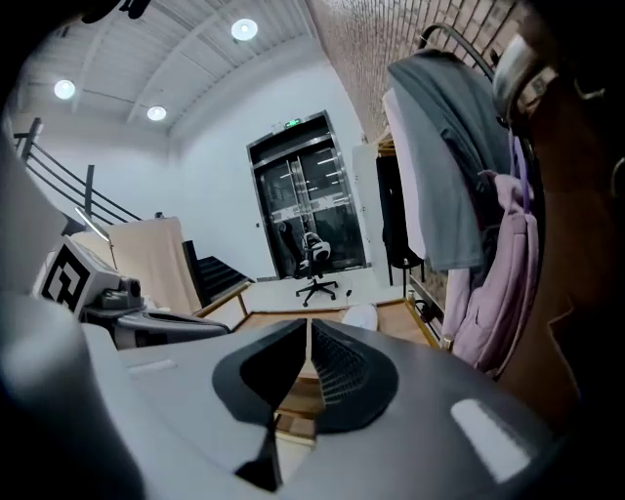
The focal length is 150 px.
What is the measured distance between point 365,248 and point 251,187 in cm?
276.0

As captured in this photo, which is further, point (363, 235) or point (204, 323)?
point (363, 235)

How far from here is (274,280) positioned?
3389mm

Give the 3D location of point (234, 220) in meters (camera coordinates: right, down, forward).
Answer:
(-1.807, -0.658, 3.311)

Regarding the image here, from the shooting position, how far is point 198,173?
3.245 metres

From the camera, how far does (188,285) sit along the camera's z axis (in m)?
2.225

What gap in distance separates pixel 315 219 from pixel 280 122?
2.259 metres

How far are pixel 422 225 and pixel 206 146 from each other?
4877mm

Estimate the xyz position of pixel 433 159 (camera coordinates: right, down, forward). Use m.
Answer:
(0.236, -0.169, 0.210)

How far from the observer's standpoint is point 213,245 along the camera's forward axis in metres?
3.617

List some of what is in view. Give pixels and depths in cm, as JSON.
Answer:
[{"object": "slipper", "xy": [362, 316], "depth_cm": 39.3}]

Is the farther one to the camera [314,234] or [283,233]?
[314,234]

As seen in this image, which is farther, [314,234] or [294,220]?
[294,220]

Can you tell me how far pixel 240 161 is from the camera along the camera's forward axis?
2.958 meters

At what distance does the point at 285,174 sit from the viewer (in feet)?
9.879

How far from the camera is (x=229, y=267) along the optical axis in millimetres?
3655

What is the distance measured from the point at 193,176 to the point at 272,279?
365.9 cm

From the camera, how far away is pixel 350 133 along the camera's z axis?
2374mm
